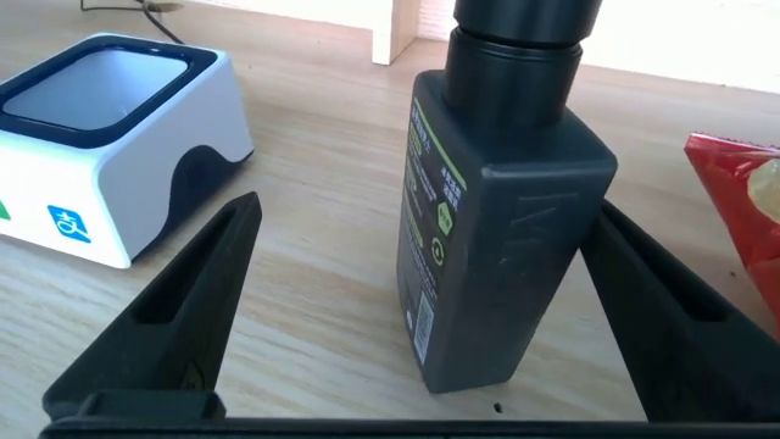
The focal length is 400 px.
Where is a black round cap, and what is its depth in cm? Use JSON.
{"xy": [531, 23], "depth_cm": 8.0}
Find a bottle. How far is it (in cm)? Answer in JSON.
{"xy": [510, 165], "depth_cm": 8.6}
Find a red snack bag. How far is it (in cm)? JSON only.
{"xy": [735, 165], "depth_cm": 17.3}
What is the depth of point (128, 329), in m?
0.071
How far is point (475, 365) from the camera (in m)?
0.139
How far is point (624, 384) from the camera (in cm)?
15.4
